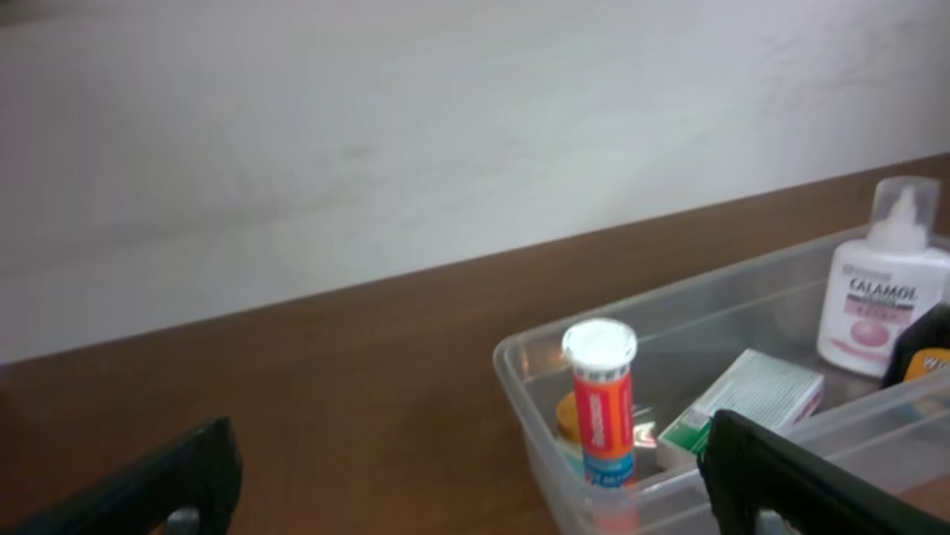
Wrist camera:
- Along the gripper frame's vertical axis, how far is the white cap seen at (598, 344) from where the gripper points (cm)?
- Down 6.1 centimetres
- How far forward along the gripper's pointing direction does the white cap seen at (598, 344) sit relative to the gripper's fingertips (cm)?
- Approx. 12.0 centimetres
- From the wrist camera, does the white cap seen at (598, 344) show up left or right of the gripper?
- Right
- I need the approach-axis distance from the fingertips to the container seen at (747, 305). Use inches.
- Approx. 9.1 inches
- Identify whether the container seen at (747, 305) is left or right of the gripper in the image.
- Right
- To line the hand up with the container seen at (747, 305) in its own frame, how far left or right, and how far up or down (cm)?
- Right 19.8 centimetres, down 10.5 centimetres
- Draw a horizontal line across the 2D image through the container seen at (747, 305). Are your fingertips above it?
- No
